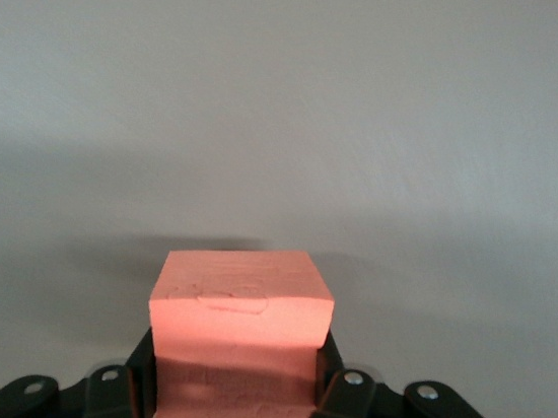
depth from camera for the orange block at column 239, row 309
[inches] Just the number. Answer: 5.2
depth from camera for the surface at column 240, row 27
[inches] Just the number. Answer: 8.3
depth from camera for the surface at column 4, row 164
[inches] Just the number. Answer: 8.1
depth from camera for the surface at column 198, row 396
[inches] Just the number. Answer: 5.4
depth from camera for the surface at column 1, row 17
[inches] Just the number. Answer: 7.8
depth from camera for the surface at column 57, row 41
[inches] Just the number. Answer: 8.0
